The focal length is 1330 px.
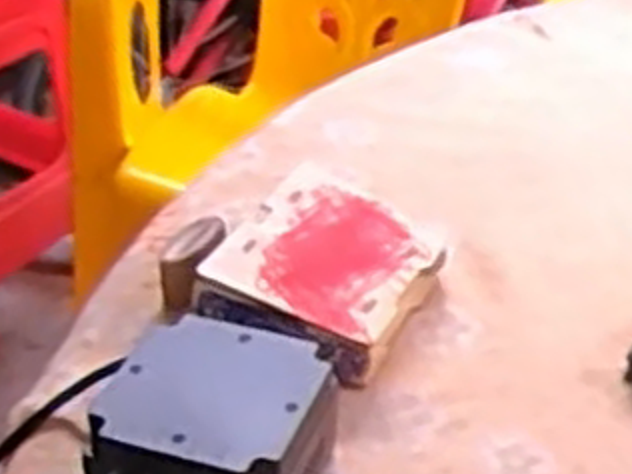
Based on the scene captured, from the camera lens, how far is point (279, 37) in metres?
1.737

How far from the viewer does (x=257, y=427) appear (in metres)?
0.470

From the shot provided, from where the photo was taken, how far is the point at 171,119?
1552mm

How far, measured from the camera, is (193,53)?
2257 mm

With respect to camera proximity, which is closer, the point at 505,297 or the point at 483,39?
the point at 505,297

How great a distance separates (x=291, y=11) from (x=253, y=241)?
3.951 ft

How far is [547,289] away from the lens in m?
0.641

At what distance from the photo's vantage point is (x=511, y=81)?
832 mm

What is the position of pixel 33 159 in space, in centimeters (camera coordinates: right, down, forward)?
(-44.3, -12.2, 206.8)

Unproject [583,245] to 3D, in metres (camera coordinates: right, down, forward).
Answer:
(0.134, 0.004, 0.674)

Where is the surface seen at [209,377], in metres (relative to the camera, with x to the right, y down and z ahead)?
(-0.040, 0.052, 0.494)

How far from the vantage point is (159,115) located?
5.098 feet

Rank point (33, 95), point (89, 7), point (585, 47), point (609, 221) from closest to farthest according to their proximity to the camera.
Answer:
point (609, 221) → point (585, 47) → point (89, 7) → point (33, 95)

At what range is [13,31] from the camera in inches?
68.58

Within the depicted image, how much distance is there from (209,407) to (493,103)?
38.3 cm

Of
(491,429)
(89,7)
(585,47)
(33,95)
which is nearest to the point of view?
(491,429)

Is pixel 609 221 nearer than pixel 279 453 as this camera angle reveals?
No

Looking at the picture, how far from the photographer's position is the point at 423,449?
0.539m

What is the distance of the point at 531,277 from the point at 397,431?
0.139 meters

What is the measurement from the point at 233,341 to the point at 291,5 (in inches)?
50.49

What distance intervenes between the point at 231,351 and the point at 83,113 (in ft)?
3.352

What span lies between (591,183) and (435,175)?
0.084m

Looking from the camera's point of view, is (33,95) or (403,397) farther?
(33,95)
